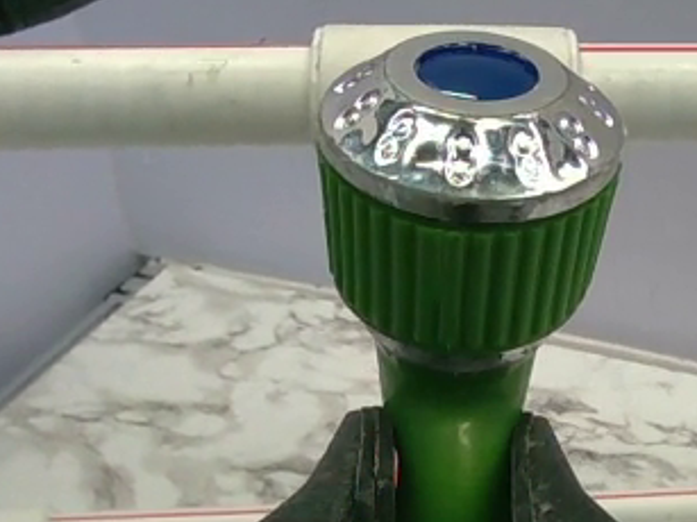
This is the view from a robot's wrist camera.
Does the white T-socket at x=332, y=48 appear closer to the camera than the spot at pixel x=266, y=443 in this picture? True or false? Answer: true
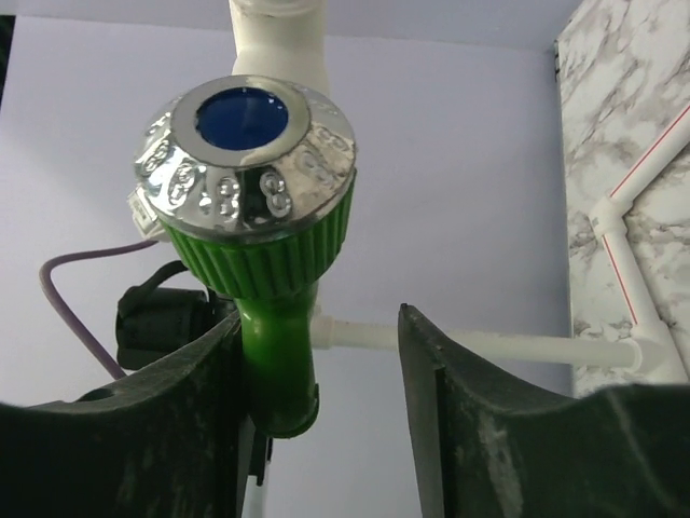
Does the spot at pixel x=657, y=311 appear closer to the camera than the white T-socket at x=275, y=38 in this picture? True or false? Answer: false
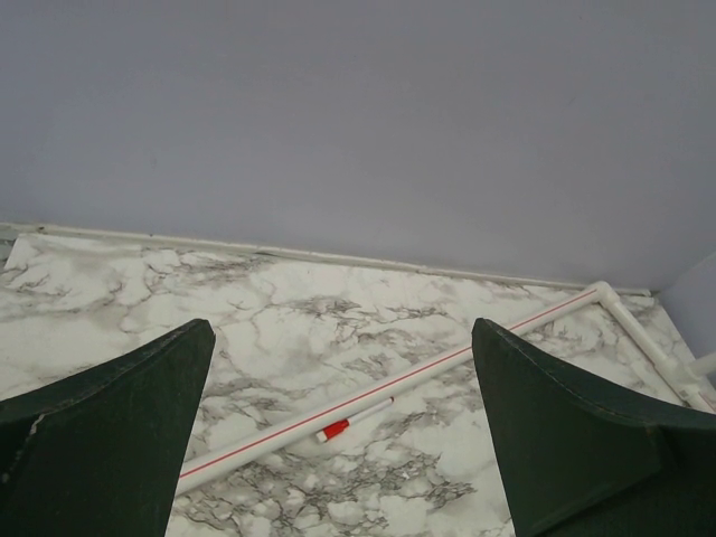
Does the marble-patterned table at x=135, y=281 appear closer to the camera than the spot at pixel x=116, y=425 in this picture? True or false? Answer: false
